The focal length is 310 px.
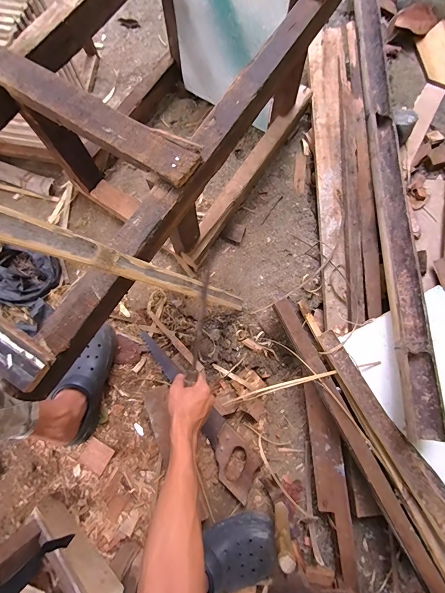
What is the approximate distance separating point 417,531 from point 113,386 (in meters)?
0.693

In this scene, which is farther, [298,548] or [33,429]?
[298,548]

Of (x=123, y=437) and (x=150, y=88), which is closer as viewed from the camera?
(x=123, y=437)

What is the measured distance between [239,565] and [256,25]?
3.493 feet

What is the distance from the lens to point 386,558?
2.037ft

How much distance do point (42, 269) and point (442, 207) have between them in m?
1.015

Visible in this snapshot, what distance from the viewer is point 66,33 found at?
556 millimetres

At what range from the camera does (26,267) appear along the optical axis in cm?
78.7

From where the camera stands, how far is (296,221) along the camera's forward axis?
81.1 centimetres

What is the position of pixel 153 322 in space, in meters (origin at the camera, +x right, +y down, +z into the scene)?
(-0.174, 0.066, 0.776)

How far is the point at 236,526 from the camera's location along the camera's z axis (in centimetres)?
62.5

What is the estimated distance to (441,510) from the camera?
572 millimetres

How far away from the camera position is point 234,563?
58.6cm

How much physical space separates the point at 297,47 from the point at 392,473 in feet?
2.624

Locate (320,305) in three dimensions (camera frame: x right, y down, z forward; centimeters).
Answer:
(24.3, 2.1, 75.9)

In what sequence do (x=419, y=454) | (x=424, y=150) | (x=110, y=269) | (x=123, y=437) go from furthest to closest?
(x=424, y=150)
(x=123, y=437)
(x=419, y=454)
(x=110, y=269)

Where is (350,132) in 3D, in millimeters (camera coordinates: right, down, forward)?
(327, -421, 785)

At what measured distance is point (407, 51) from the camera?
909mm

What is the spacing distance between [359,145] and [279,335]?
1.691 ft

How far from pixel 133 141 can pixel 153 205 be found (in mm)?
102

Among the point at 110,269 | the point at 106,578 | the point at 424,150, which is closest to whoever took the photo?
the point at 110,269

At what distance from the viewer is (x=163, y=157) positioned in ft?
1.460

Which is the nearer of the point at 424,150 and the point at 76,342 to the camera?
the point at 76,342
